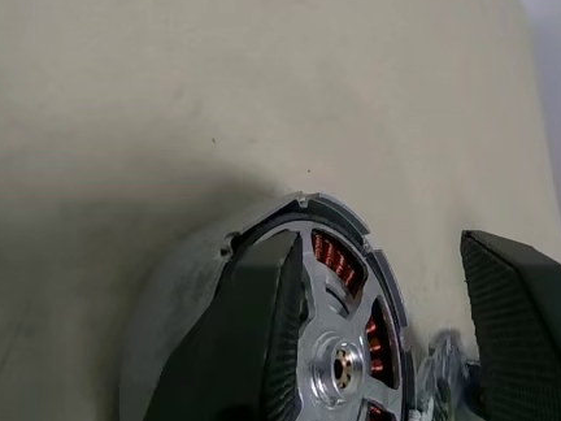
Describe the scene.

A round, silver-grey metal motor with copper windings showing between its spokes sits on a pale, plain surface. Two dark, ridged gripper fingers reach in from the bottom and right, one of them partly covering the motor. Something clear and shiny, like crumpled plastic, is near the bottom right.

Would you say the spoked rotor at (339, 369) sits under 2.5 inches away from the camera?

No.

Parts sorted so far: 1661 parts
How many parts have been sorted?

1661 parts

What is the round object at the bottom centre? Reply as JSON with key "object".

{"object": "electric motor"}

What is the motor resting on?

A pale, plain surface

